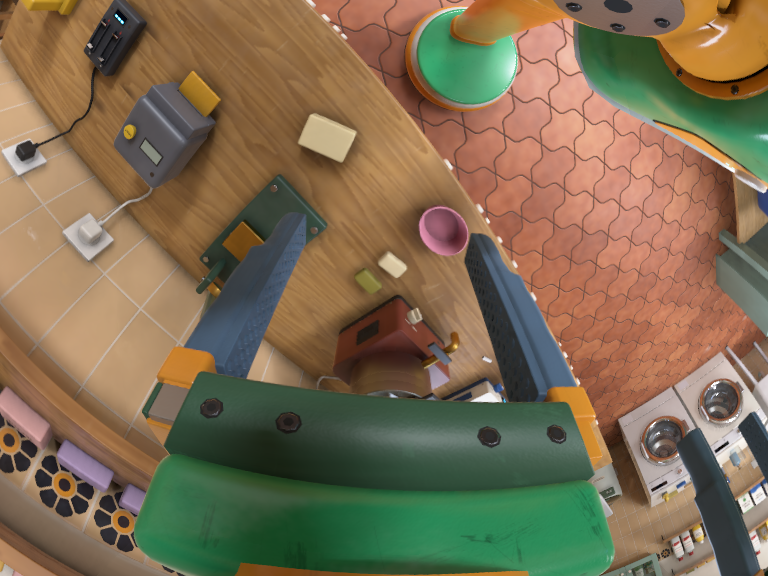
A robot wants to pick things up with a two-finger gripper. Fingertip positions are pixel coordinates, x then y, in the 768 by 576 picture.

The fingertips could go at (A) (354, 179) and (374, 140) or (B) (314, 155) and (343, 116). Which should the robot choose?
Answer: B

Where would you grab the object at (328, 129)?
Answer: [[320, 156], [337, 115]]

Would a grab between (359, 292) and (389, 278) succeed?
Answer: Yes

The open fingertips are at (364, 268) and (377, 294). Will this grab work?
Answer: No

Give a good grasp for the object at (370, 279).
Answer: [[357, 286], [378, 272]]

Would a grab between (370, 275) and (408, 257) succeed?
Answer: No

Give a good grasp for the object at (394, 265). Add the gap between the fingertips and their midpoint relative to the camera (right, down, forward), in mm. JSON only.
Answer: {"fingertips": [[383, 273], [402, 254]], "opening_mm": 56, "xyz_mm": [17, -45, 647]}

